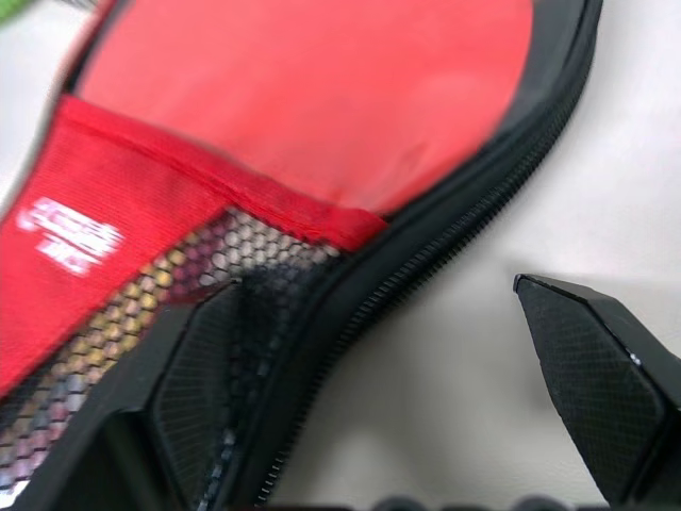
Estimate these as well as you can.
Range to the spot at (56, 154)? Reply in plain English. The camera is separated from the spot at (56, 154) by 12.8 cm.
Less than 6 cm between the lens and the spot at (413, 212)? No
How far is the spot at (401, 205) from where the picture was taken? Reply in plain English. The picture puts the spot at (401, 205) at a depth of 10.3 cm.
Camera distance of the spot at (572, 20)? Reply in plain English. The spot at (572, 20) lies at roughly 11.9 cm from the camera.
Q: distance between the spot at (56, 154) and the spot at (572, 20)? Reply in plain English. The direct distance between the spot at (56, 154) and the spot at (572, 20) works out to 16.1 cm.
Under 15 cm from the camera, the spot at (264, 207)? Yes
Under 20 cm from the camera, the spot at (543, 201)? Yes
